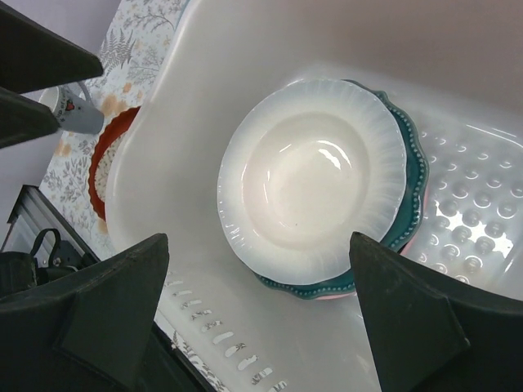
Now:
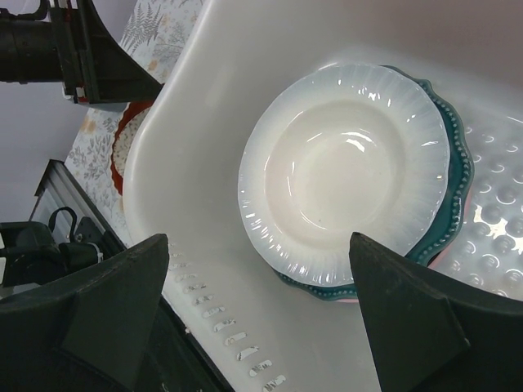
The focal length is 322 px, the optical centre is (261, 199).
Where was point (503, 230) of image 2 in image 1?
[460, 222]
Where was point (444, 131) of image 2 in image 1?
[399, 135]
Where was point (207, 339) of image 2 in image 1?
[196, 340]
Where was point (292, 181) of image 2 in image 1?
[268, 190]
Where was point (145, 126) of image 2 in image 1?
[125, 143]
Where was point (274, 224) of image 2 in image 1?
[254, 230]
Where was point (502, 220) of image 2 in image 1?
[458, 212]
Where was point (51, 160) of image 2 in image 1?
[24, 186]
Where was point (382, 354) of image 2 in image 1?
on the gripper
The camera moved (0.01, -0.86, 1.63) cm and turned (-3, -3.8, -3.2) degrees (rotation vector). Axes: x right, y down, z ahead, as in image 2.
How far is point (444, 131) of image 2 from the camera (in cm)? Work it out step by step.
Match in image 1: (399, 135)
Lens distortion: small
Corrected for the turn = (399, 135) rotated by (3, 3.8, 3.2) degrees = (431, 124)
Parallax in x = 431 - 444 = -13 px
Pixels from centre = 431 - 261 = 170 px
Depth = (focal length · move right - pixels from centre · move ahead) / parallax = (322 · 0.01 - 170 · 1.63) / (-13) = (3.22 - 277.1) / (-13) = -273.88 / (-13) = 21.1 cm
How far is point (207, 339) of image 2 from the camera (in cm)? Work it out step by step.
Match in image 1: (196, 340)
Lens distortion: small
Corrected for the turn = (196, 340) rotated by (3, 3.8, 3.2) degrees = (212, 316)
Parallax in y = 316 - 339 = -23 px
Pixels from centre = 316 - 199 = 117 px
Depth = (focal length · move down - pixels from centre · move ahead) / parallax = (322 · (-0.86) - 117 · 1.63) / (-23) = (-276.92 - 190.71) / (-23) = -467.63 / (-23) = 20.3 cm
